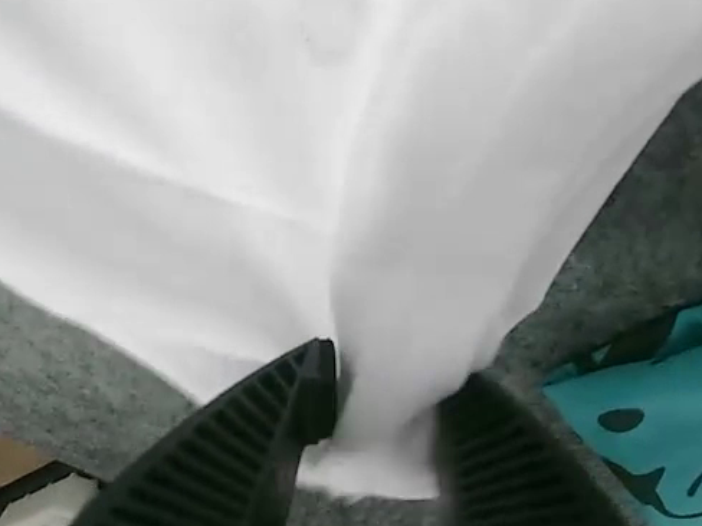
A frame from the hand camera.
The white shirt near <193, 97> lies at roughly 14 cm from the camera.
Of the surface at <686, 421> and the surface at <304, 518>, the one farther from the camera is the surface at <304, 518>.
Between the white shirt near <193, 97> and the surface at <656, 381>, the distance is 13 cm.
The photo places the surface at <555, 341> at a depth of 17 cm.
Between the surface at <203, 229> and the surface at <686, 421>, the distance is 13 cm.
